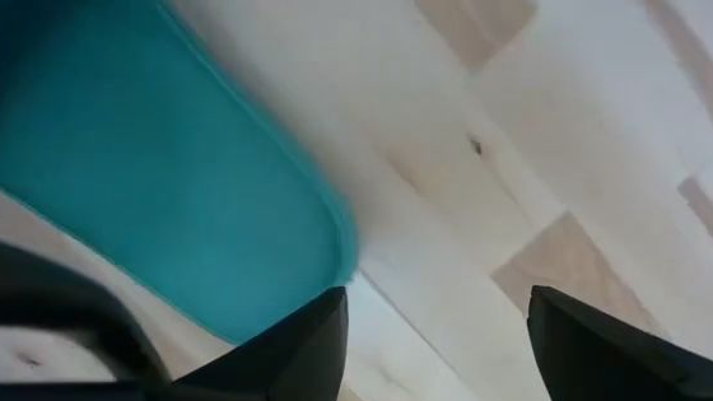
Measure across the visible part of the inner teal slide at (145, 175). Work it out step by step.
True size ≈ 9.9 cm
Endpoints: (96, 249), (218, 69)
Size in the image = sqrt((218 - 96)^2 + (249 - 69)^2) = 217 px
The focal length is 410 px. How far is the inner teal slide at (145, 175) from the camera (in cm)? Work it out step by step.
Distance = focal length * true size / size in the image = 410 * 9.9 / 217 = 18.7 cm
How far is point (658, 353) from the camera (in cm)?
6.7
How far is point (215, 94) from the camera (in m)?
0.174
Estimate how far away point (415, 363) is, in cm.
20.1
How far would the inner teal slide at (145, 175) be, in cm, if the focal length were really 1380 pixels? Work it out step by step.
Distance = focal length * true size / size in the image = 1380 * 9.9 / 217 = 63.0 cm
